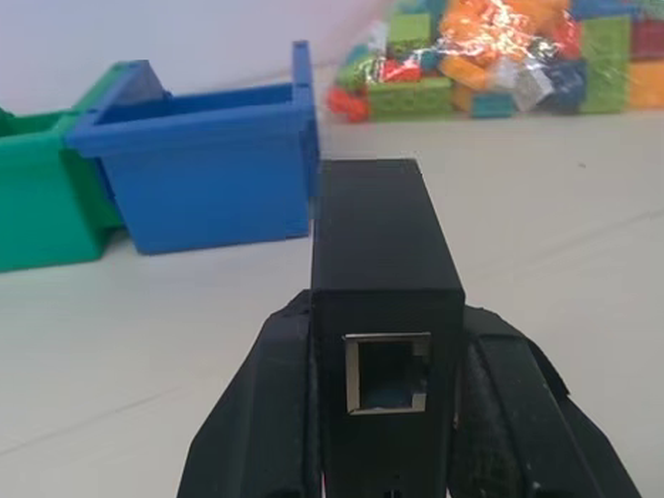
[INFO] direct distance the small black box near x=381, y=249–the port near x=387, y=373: 0.7 in.
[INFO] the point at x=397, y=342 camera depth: 3.0 in.
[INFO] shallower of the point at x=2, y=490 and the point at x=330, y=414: The point at x=330, y=414.
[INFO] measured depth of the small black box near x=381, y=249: 3.3 in.
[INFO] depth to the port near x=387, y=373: 3.0 in.
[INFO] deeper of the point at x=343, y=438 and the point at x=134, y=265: The point at x=134, y=265.
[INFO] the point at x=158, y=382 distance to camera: 9.3 in.
